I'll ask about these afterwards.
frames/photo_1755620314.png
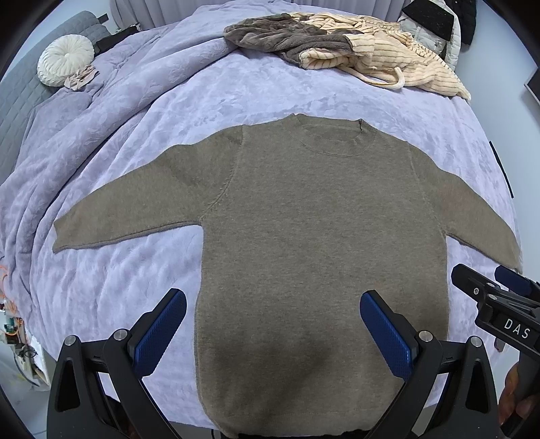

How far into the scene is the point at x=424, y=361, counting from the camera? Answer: 0.047 m
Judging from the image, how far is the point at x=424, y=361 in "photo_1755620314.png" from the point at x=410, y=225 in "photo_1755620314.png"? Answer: 0.307 m
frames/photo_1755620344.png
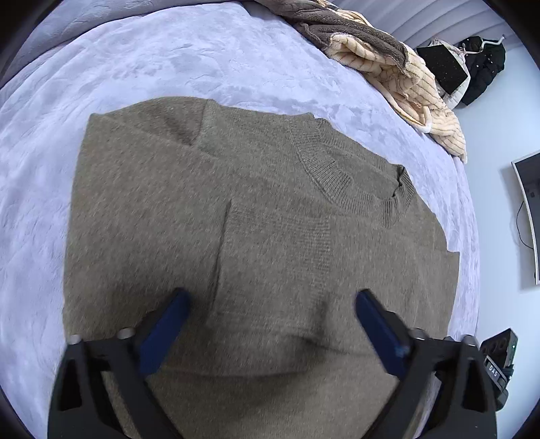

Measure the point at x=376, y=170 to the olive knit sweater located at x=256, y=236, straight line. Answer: 0.154 m
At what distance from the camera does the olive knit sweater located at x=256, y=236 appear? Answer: 0.132 m
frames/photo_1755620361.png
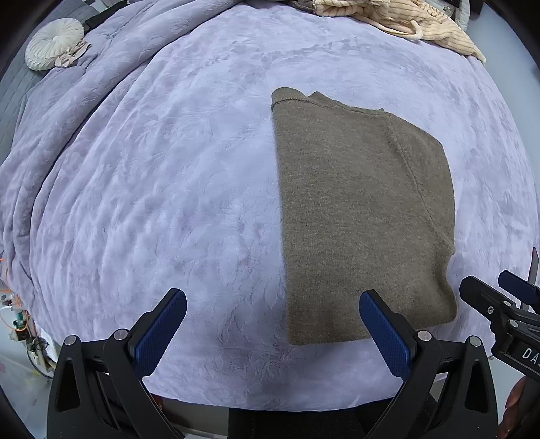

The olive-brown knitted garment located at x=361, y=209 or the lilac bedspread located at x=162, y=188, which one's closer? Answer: the olive-brown knitted garment
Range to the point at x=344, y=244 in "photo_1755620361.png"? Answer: 0.179 m
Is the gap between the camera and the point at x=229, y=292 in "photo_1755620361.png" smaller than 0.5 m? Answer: yes
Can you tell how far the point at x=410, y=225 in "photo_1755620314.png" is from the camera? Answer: 0.292 m
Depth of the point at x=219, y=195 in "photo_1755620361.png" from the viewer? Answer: 0.242 m
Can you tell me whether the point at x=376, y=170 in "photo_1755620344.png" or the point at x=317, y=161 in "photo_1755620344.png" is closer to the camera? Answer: the point at x=317, y=161 in "photo_1755620344.png"
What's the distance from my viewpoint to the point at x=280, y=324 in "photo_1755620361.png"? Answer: 0.211 m
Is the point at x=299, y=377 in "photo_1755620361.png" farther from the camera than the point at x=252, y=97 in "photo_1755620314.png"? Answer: no
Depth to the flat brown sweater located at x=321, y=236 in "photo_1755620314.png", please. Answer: 0.288 m
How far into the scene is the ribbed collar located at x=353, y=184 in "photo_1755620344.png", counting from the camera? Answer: 0.179 m
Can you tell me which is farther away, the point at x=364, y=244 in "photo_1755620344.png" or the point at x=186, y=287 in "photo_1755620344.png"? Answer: the point at x=364, y=244 in "photo_1755620344.png"
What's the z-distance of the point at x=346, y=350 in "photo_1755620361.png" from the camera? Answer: 0.200 m
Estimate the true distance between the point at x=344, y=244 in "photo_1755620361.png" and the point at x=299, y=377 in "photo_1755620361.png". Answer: 0.167 m
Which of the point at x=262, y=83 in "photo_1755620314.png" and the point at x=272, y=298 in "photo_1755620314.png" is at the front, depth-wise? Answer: the point at x=272, y=298 in "photo_1755620314.png"
